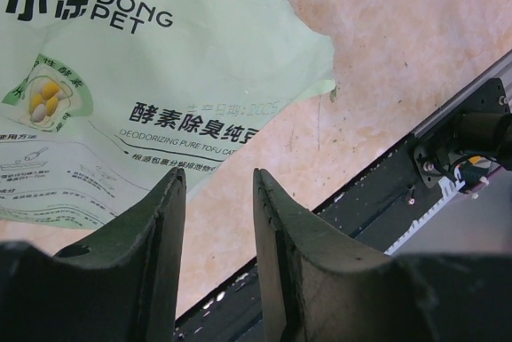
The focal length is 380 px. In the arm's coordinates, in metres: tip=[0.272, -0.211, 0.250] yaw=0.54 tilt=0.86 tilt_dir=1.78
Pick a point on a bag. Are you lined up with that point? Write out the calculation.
Bag: at (58, 50)
Where the gripper would land if it went straight down: (180, 157)
Offset right in the image ~ -0.059 m
Offset up in the image ~ 0.050 m
Image right, in the arm's axes = (cos(yaw), sin(yaw)) = (cos(0.54), sin(0.54)) = (0.858, 0.514)
Image up, in the arm's axes = (-sin(yaw), cos(yaw)) = (-0.514, 0.858)
Move = offset right * image right + offset up * image up = -0.059 * (0.858, 0.514) + 0.050 * (-0.514, 0.858) = (-0.076, 0.013) m
Goal = tip + move = (0.272, -0.211) + (-0.076, 0.013) = (0.196, -0.198) m
Distance to move = sqrt((-0.076)**2 + 0.013**2) = 0.077 m
Lined up (within 0.02 m)? 0.077 >= 0.02, so no
